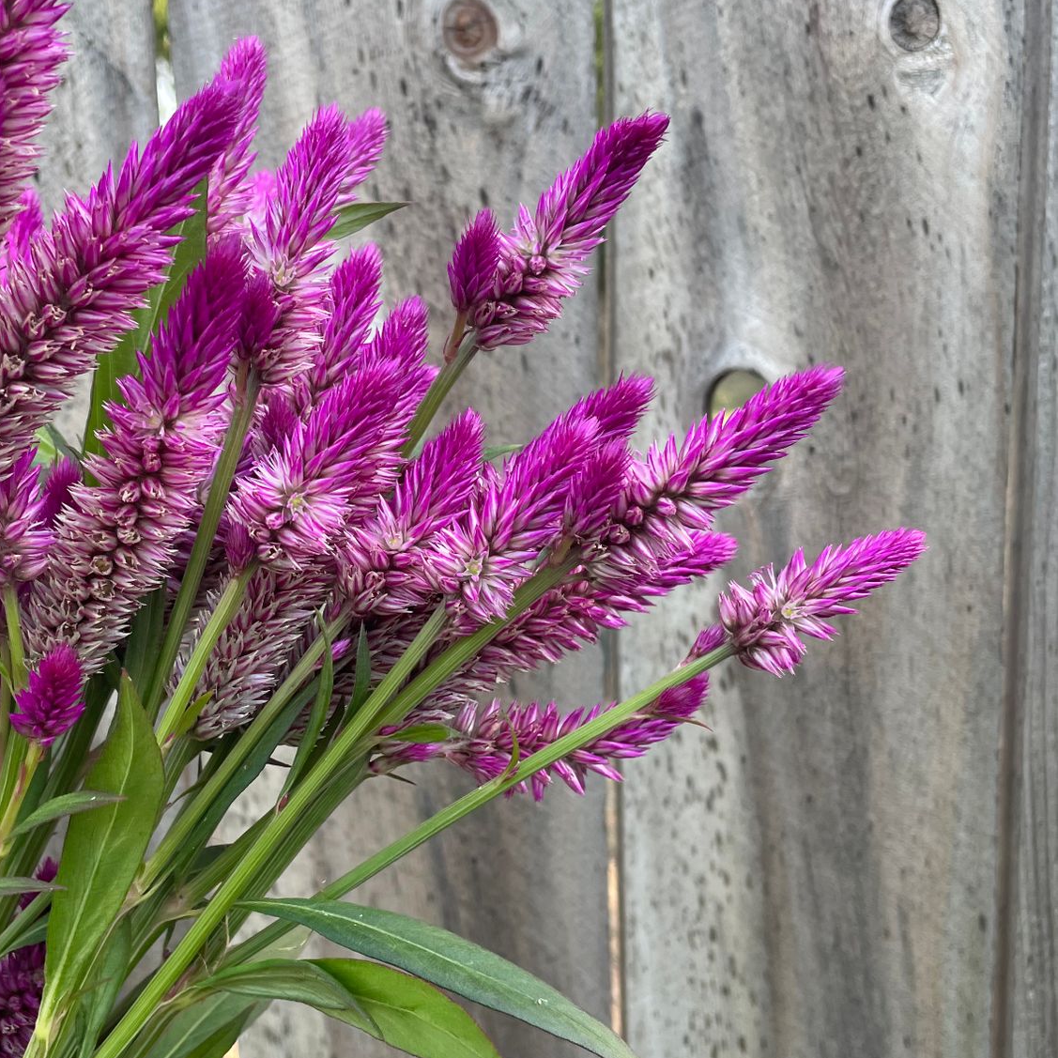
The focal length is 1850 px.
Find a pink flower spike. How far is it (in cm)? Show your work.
Pixel: (810, 597)
Edges: (697, 644), (921, 531)
Size in pixels = √((921 - 697)² + (644 - 531)²) = 251 px
Actual size ≈ 6.3 cm
Distance = focal length × actual size / size in pixels = 1850 × 6.3 / 251 = 46.4 cm
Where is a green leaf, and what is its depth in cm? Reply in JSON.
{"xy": [463, 974], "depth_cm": 44.4}
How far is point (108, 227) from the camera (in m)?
0.399
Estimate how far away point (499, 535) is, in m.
0.439
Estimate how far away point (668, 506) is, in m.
0.441
